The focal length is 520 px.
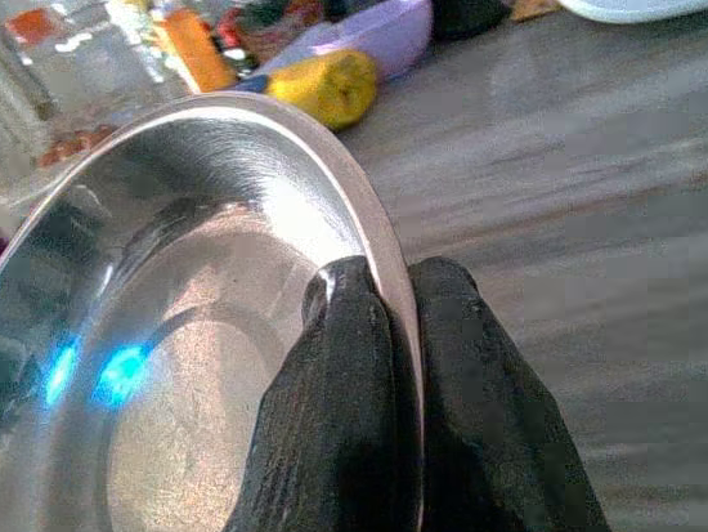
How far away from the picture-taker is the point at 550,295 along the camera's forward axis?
8.08 inches

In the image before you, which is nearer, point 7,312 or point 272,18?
point 7,312

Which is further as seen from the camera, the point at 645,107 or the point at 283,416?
the point at 645,107

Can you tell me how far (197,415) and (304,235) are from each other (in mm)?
58

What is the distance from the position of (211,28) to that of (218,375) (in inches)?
23.13

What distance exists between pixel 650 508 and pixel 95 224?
175 mm

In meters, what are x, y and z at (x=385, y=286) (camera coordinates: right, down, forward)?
(0.005, 0.003, 0.080)

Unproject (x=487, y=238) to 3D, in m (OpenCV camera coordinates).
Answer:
(0.065, -0.013, 0.253)

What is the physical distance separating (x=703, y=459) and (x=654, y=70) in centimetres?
26.7

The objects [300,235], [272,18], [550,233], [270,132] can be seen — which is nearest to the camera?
[270,132]

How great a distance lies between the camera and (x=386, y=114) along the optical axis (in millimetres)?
460

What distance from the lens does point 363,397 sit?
62 millimetres

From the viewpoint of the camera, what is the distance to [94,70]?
81.0 centimetres

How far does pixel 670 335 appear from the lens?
0.169 meters

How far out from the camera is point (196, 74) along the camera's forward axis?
1.985 ft

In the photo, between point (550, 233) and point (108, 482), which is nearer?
point (108, 482)

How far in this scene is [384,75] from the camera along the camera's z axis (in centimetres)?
52.5

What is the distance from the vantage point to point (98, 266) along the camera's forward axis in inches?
6.63

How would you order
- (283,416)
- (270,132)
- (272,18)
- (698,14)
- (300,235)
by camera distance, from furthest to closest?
(272,18) → (698,14) → (300,235) → (270,132) → (283,416)

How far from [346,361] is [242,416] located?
7.6 cm

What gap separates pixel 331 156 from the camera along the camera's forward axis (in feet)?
0.327

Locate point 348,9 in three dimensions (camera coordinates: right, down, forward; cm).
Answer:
(-0.7, -30.7, 61.2)

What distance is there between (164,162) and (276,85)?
34.8 cm
